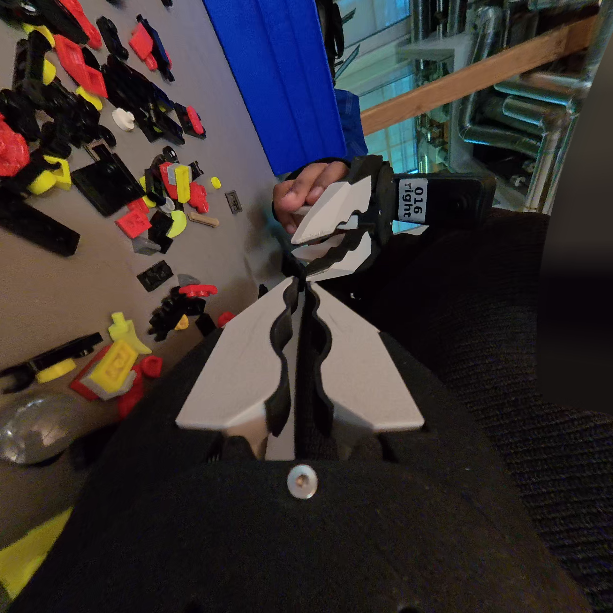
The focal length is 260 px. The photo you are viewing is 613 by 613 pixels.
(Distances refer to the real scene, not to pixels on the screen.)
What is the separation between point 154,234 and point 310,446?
0.186 m

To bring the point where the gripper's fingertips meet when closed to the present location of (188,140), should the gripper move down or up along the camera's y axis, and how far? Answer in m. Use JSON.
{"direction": "up", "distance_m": 0.093}

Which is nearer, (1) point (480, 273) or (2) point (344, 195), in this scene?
(2) point (344, 195)

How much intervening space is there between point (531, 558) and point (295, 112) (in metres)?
0.381

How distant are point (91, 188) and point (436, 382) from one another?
5.20 inches

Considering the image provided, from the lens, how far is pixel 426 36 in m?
4.498

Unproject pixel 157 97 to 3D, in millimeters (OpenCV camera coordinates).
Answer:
(-77, -108, 134)

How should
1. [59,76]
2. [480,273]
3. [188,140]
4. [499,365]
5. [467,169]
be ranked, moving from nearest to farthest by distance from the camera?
1. [59,76]
2. [188,140]
3. [499,365]
4. [480,273]
5. [467,169]

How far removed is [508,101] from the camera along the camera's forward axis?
2.440 meters

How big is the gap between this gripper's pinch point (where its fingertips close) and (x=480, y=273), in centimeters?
22.6

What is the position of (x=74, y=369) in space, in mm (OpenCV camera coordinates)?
(-68, 19, 75)

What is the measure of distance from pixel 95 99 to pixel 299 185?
13.5 cm

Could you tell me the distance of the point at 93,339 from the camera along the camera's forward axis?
0.076m

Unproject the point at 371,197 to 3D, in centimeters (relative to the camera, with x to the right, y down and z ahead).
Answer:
(5.6, -9.3, 22.0)

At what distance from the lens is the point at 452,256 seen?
1.019 feet

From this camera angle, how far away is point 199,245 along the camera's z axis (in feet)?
0.497

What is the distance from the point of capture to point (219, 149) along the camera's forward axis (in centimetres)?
20.9

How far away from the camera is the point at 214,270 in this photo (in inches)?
6.29

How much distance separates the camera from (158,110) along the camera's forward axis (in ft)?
0.424

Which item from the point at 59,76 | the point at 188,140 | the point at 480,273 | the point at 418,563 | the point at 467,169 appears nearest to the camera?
the point at 418,563

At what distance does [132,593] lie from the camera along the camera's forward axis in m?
0.038

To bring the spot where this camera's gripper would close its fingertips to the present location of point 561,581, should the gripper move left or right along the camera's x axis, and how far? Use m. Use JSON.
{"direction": "right", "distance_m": 0.042}

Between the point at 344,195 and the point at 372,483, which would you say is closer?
the point at 372,483

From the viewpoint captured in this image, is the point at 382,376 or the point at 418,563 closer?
the point at 418,563

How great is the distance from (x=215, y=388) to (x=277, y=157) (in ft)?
1.143

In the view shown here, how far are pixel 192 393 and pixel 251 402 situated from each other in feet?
0.057

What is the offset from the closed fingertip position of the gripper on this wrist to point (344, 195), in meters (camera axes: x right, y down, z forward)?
(0.026, -0.061, 0.023)
